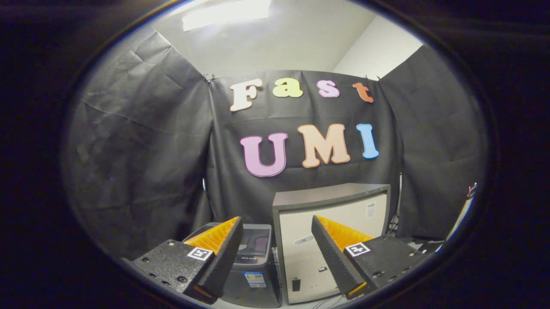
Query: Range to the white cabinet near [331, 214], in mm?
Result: I'd estimate 313 millimetres.
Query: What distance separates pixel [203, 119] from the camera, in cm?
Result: I'd estimate 83.6 centimetres.
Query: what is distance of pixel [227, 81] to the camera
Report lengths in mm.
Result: Somewhere near 959 millimetres.
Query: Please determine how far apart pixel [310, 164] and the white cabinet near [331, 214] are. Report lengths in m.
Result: Roughly 0.537 metres.
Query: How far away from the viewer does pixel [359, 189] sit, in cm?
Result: 38.5 centimetres from the camera.
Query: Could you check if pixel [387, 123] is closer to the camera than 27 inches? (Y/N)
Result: N
